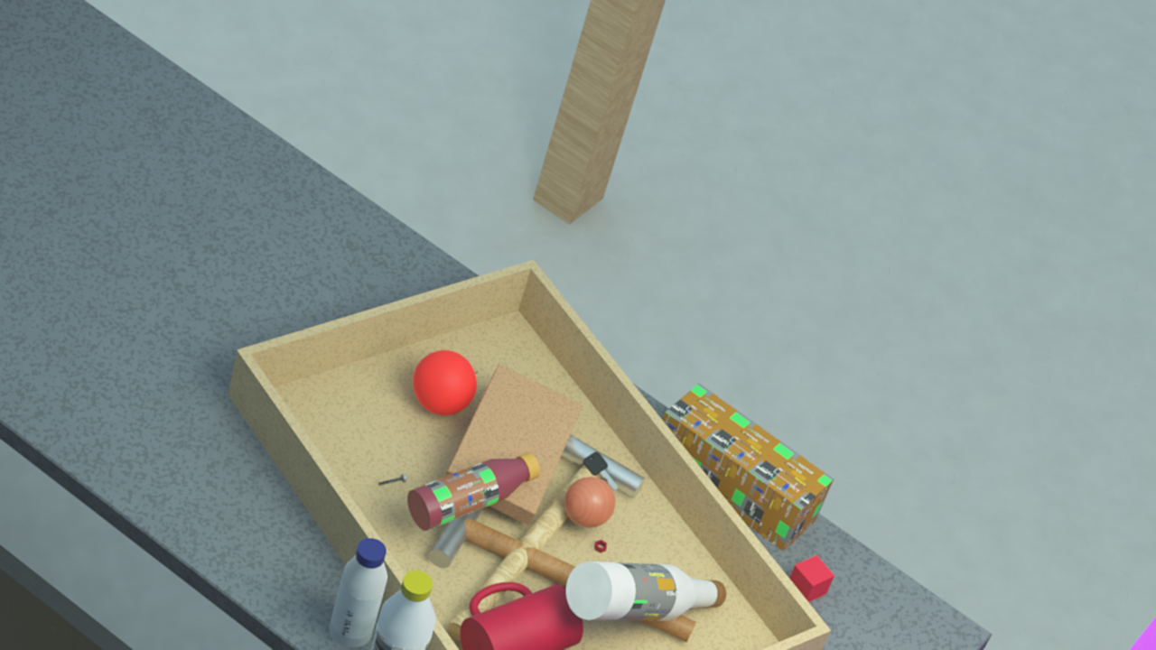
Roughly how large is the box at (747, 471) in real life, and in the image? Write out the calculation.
Real span ≈ 20.9 cm
Opposite edges: (665, 412), (814, 519)
Span in pixels = √((814 − 665)² + (519 − 412)²) = 183 px
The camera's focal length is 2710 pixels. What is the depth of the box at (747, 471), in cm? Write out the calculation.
Distance = focal length × real span / span in pixels = 2710 × 20.9 / 183 = 309.5 cm
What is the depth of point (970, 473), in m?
4.576
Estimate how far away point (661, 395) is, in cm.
454.1
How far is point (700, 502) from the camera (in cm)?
302.6
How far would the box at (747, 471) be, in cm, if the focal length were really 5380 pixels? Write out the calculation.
Distance = focal length × real span / span in pixels = 5380 × 20.9 / 183 = 614.4 cm
